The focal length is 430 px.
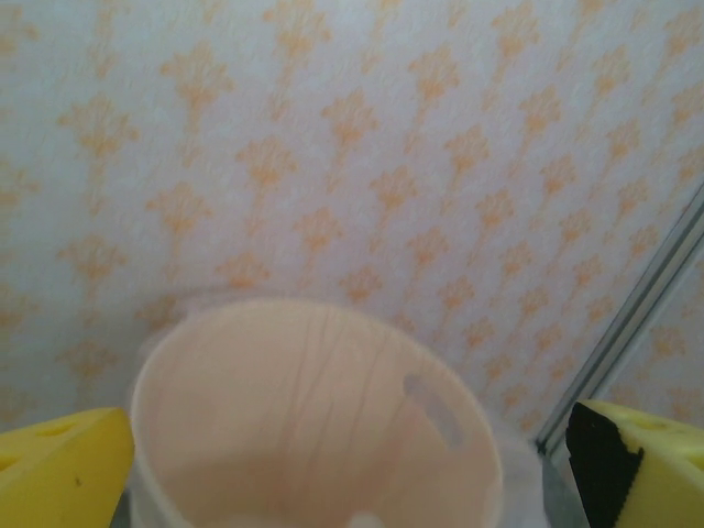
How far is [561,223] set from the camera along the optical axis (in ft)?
1.899

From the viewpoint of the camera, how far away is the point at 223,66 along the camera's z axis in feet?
1.199

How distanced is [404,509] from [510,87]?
0.438m

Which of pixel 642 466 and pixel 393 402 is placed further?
pixel 393 402

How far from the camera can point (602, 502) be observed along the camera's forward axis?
8.1cm

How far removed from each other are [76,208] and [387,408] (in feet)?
1.141

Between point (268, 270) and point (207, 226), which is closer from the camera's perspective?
point (207, 226)

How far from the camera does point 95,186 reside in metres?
0.380

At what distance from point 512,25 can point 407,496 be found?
0.467 metres

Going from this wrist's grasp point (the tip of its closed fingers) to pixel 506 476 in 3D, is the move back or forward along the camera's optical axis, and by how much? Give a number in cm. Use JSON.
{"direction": "forward", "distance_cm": 18.9}

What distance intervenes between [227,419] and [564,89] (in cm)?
50.8

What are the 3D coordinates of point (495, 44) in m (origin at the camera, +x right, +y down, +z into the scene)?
(0.149, -0.221, 0.430)

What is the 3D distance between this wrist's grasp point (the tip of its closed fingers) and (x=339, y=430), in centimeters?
40.3

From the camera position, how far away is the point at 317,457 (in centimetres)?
48.6

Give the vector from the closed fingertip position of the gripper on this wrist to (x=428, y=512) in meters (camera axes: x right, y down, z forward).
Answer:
(0.069, 0.177, 0.275)

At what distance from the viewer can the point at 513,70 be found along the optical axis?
1.477ft

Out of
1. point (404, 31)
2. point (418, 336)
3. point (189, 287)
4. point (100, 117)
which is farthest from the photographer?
point (418, 336)

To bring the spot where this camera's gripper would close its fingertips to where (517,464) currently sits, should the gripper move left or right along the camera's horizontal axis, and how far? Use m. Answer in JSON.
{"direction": "right", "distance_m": 0.114}

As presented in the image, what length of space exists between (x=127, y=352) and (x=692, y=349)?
30.41 inches

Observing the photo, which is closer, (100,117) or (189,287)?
(100,117)

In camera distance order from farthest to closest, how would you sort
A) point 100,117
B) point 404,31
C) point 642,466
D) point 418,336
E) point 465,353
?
point 465,353 > point 418,336 > point 404,31 > point 100,117 > point 642,466

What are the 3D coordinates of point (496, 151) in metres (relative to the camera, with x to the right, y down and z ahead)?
(0.171, -0.130, 0.492)

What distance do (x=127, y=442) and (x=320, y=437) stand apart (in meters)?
0.418

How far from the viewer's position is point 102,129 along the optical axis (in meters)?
0.360

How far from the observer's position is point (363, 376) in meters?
0.444

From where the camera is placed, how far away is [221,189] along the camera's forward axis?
0.416m

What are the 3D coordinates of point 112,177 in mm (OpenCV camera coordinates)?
(-207, -77, 381)
